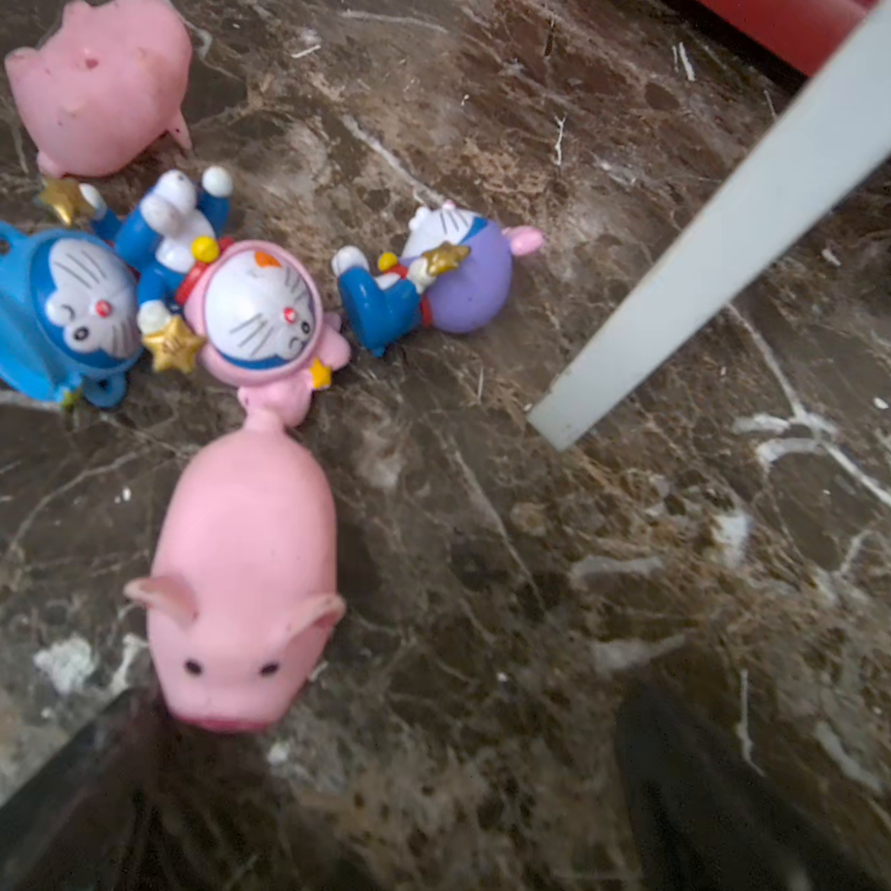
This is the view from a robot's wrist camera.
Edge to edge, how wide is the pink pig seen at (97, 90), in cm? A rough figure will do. 4 centimeters
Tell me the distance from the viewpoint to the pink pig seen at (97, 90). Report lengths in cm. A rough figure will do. 13 centimeters
